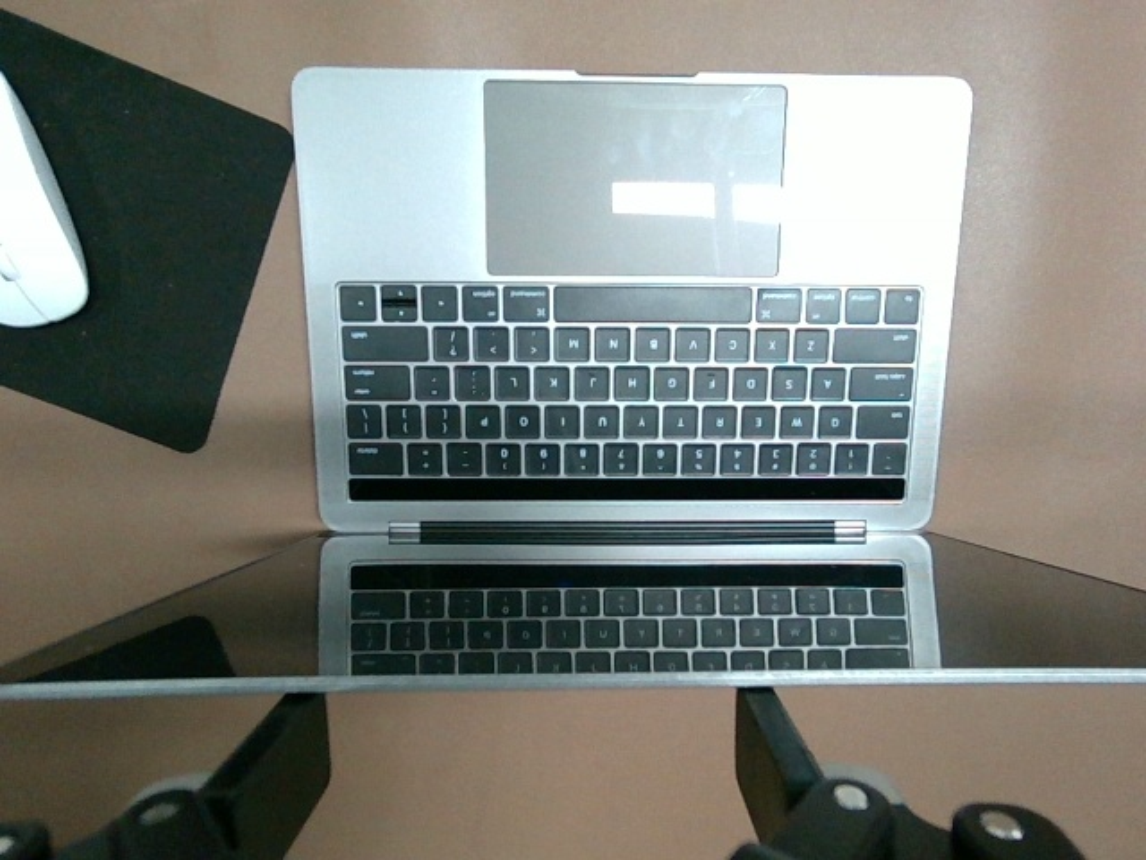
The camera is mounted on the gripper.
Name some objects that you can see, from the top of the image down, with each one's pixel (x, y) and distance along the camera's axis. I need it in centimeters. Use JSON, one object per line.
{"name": "black mouse pad", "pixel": [172, 192], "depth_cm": 31.5}
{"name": "white computer mouse", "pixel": [43, 275], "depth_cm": 30.3}
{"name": "silver laptop", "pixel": [613, 373], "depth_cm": 33.0}

